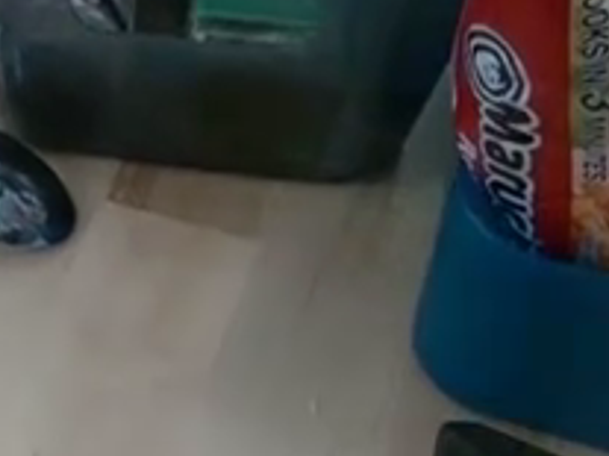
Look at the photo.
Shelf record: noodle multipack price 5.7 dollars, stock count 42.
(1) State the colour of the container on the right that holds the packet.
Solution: Blue
(2) Give me the depth of the dark grey box at x=233, y=25. Use centimetres.
Solution: roughly 23.2cm
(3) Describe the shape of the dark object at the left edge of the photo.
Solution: Rounded, like a disc
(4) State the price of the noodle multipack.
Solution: The noodle multipack costs 5.7 dollars.
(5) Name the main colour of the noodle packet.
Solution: Red
